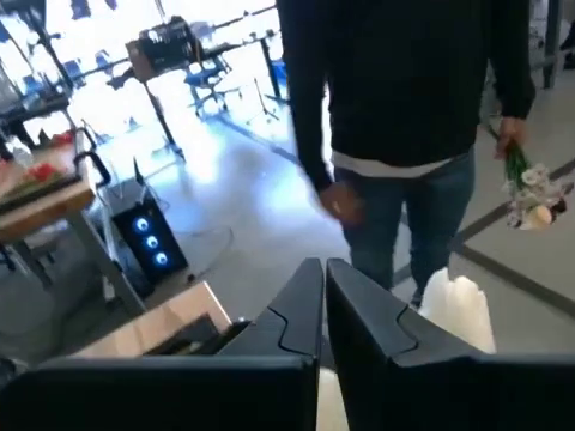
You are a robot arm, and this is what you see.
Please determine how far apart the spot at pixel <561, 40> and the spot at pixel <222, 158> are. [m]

2.98 meters

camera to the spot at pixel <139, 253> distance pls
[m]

2.12 meters

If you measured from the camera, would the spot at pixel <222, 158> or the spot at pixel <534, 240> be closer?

the spot at pixel <534, 240>

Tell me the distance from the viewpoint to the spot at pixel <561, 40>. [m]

3.04 meters

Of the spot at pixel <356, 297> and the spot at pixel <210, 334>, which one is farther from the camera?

the spot at pixel <210, 334>

